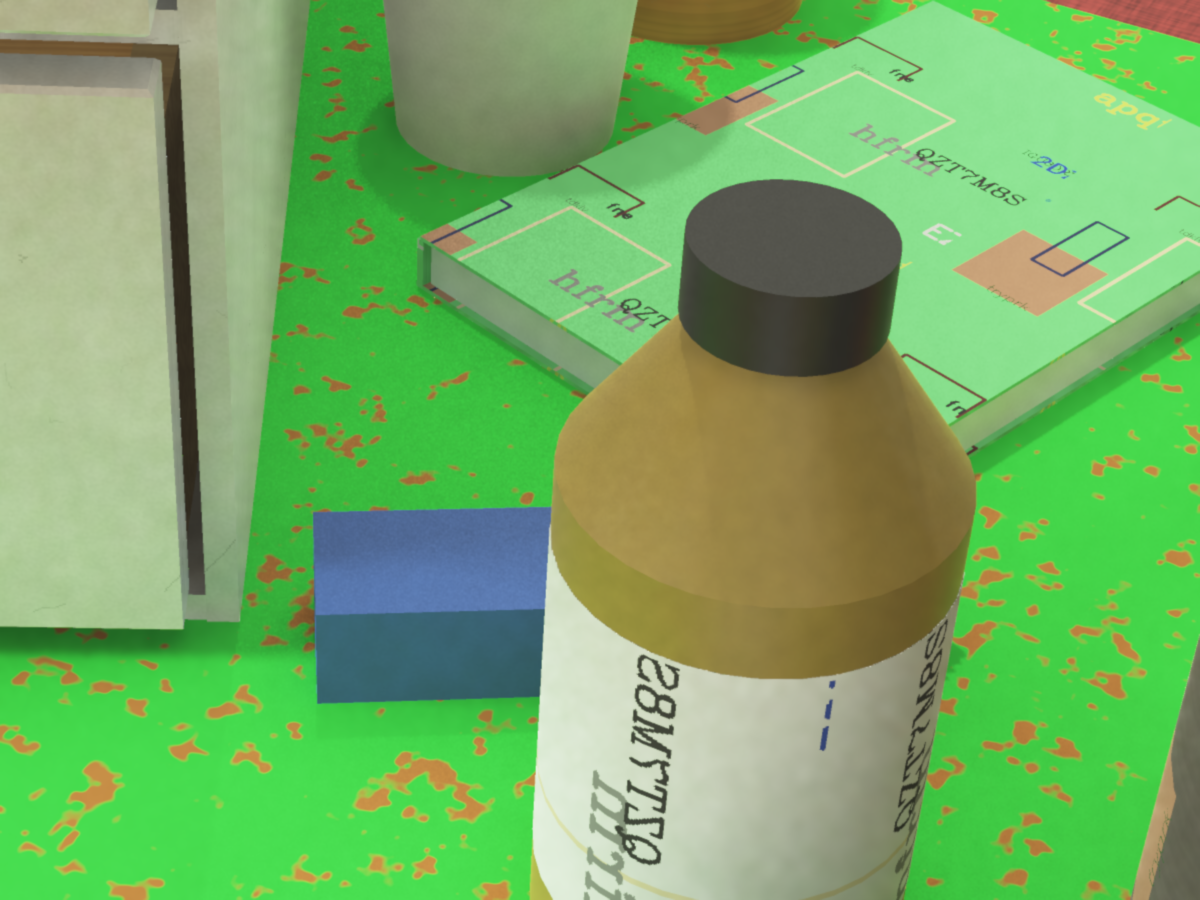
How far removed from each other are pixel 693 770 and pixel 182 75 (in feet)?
0.457

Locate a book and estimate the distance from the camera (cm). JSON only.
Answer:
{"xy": [918, 128], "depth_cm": 61.8}

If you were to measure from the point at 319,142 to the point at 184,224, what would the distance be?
0.153 meters

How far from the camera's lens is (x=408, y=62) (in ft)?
1.991

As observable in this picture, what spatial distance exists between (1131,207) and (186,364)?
0.233 meters

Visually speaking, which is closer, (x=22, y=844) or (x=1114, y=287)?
(x=22, y=844)

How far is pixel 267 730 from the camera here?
0.460 m

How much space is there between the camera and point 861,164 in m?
0.603

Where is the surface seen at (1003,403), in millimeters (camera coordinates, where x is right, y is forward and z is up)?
(85, 539, 10)

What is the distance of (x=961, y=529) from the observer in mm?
367

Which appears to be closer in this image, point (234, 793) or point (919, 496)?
point (919, 496)

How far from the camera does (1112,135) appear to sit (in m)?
0.620

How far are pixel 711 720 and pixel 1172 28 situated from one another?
2237mm

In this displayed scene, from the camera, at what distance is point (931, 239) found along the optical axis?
57.8cm

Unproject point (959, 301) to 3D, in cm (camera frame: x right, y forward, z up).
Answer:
(7.8, 55.9, 3.2)

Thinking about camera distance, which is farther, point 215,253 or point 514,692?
point 514,692

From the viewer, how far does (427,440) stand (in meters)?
0.531

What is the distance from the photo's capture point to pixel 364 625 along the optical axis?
45.6cm
